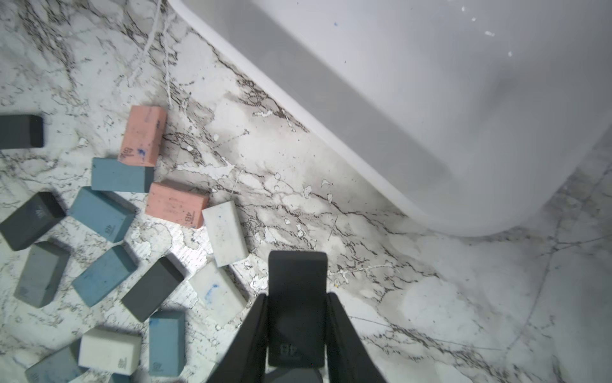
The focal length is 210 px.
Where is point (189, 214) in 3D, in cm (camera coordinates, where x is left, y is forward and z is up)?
(8.5, 16.9, -2.1)

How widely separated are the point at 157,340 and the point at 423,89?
278mm

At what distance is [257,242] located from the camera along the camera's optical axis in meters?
0.176

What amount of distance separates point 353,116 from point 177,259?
0.181m

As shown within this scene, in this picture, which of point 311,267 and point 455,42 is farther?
point 455,42

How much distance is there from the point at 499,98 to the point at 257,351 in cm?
22.1

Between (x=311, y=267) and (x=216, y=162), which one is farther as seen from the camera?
(x=216, y=162)

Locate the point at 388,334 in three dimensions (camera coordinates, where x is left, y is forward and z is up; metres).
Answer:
(-0.073, 0.172, -0.112)

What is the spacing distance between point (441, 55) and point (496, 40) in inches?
1.53

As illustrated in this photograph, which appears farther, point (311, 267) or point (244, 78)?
point (244, 78)

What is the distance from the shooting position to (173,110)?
7.10 inches

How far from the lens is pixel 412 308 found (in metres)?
0.171

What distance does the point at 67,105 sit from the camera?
0.184m

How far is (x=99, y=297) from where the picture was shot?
17.2 cm

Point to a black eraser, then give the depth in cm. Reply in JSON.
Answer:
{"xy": [296, 281], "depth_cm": 8.8}

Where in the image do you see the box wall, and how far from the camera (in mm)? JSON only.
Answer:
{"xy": [430, 116], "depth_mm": 168}

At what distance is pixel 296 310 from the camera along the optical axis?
8.8 centimetres

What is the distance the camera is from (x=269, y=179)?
0.176m

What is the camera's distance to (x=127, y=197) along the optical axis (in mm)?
181
